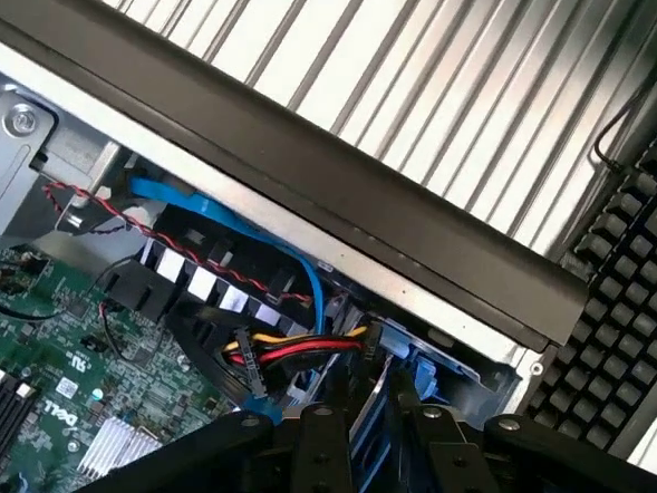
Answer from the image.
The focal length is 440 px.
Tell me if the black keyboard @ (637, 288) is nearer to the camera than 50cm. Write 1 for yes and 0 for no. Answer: 1
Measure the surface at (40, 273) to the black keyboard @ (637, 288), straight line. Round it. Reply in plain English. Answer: The distance is about 44cm.
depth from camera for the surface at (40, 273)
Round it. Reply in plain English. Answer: Estimated at 33cm.
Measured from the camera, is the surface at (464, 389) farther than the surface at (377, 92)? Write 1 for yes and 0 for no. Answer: 0
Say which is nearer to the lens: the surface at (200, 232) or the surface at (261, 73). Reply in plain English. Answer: The surface at (200, 232) is closest.
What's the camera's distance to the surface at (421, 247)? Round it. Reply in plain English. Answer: I'd estimate 17cm.
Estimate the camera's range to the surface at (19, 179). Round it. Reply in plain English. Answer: 25cm, roughly.
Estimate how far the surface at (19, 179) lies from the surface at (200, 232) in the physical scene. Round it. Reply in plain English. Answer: ~11cm
